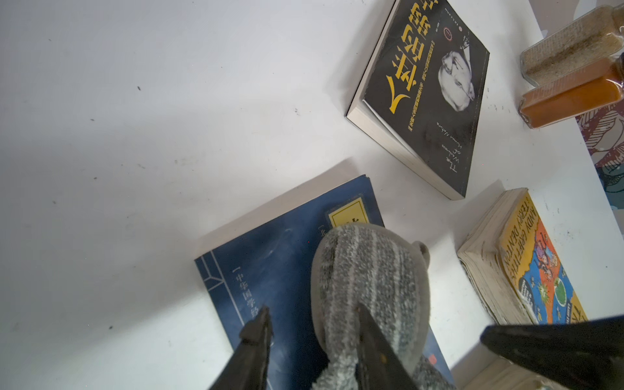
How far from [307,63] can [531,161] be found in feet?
1.152

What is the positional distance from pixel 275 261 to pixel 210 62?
0.136 meters

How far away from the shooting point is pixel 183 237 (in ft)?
0.428

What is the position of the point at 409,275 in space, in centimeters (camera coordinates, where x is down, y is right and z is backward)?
(4.3, 5.4, -12.1)

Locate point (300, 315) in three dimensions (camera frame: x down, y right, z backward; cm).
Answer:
(7.5, -0.7, -14.1)

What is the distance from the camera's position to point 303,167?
169 mm

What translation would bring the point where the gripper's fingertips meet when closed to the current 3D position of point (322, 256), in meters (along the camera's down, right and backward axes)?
(-0.012, 0.007, -0.041)

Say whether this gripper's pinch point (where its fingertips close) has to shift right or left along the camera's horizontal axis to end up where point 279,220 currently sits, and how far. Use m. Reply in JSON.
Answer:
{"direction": "left", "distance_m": 0.021}

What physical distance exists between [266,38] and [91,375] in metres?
0.223

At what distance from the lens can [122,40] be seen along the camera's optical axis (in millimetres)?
135

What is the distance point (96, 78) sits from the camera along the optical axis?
4.98 inches

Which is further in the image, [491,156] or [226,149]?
[491,156]

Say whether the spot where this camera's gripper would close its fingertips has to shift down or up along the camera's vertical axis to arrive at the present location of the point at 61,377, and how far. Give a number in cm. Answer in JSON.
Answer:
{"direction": "down", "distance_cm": 3.2}

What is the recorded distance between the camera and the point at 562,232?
314 millimetres

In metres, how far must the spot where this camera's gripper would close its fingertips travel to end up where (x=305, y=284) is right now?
0.050

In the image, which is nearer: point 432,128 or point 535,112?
point 432,128

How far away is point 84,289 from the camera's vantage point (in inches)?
4.36

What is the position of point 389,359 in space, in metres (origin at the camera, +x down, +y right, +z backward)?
(0.047, 0.024, -0.066)

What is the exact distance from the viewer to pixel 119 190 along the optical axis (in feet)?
0.401

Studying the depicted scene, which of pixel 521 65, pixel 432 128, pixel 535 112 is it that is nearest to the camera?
pixel 432 128

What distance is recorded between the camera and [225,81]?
6.13 inches

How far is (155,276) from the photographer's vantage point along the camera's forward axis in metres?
0.123

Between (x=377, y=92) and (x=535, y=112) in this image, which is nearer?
(x=377, y=92)

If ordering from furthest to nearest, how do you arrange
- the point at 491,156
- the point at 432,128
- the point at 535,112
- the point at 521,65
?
the point at 521,65
the point at 535,112
the point at 491,156
the point at 432,128

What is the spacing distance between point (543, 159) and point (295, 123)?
1.311 feet

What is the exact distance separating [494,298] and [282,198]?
0.222 meters

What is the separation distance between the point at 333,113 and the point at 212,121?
0.098m
